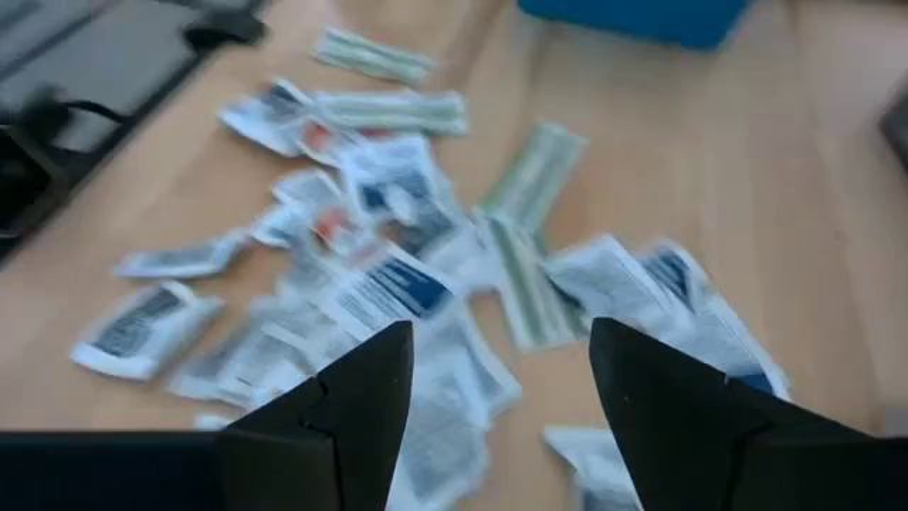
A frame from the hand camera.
Operator: Relative to where the hand is now, is the blue bin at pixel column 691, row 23 left or right?
Robot: right
Operator: Would a 26 in advance of the TCP along its approach vector fall short of the blue bin?
Robot: No.
Operator: In the gripper's own coordinates, how far up or down is the blue bin from its approach axis (inches)?
Robot: up: 3.9
